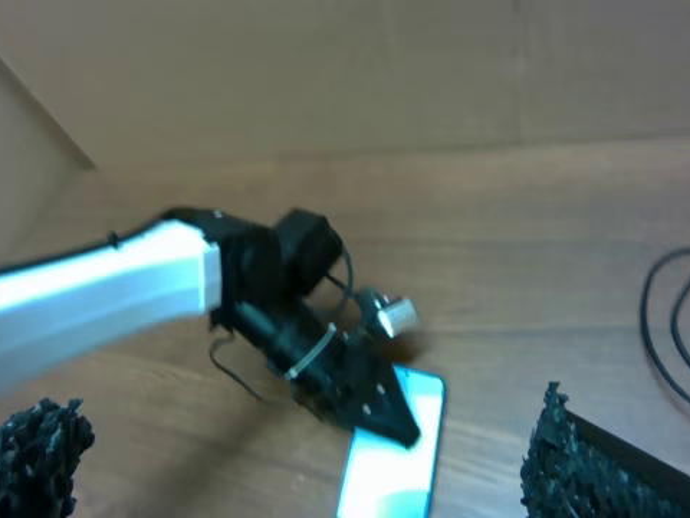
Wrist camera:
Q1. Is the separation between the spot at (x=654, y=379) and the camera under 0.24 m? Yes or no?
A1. no

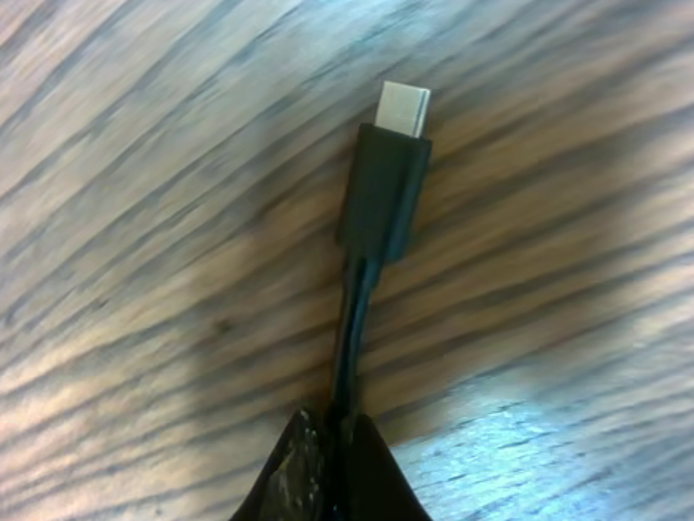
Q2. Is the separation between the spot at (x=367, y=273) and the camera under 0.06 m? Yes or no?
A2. no

